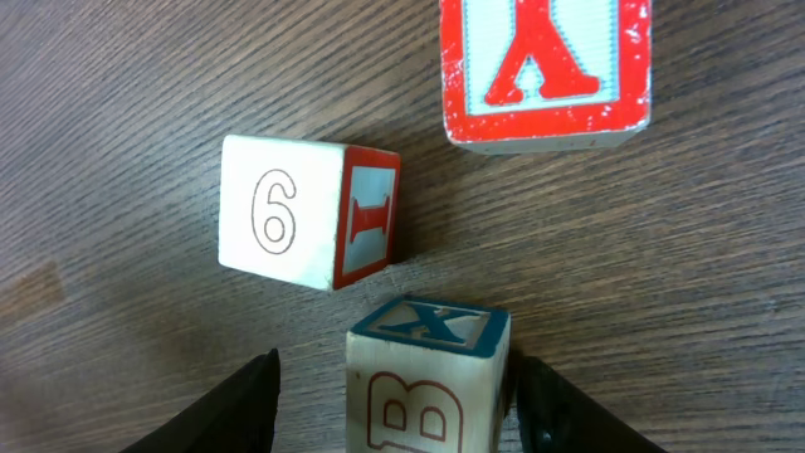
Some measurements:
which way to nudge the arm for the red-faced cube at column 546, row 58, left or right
right
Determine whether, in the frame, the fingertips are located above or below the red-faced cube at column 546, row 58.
below
